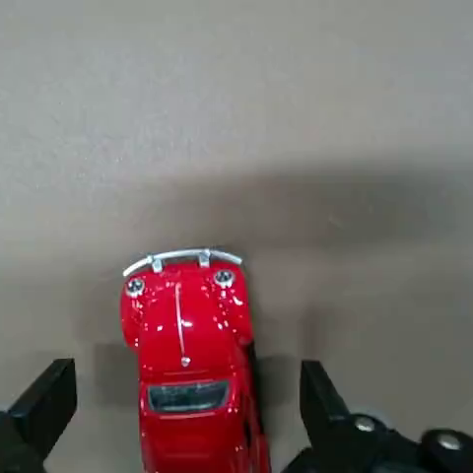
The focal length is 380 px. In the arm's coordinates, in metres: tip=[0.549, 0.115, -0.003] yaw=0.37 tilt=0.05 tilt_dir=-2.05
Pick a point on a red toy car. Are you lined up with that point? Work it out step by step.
Red toy car: pixel (187, 355)
Going straight down, the gripper lands at: (190, 365)
Error right in the image ≈ 0.004 m
Error up in the image ≈ 0.020 m
Image right, in the arm's axes = (cos(yaw), sin(yaw)) = (cos(0.37), sin(0.37)) = (0.932, 0.362)
Image up, in the arm's axes = (-sin(yaw), cos(yaw)) = (-0.362, 0.932)
Move = error right × image right + error up × image up = 0.004 × (0.932, 0.362) + 0.020 × (-0.362, 0.932) = (-0.004, 0.020) m
New position = tip + move = (0.549, 0.115) + (-0.004, 0.020) = (0.545, 0.135) m
Length of the move = √((-0.004)² + 0.020²) = 0.02040 m
Lined up (within 0.02 m)? 0.02040 ≥ 0.02, so no
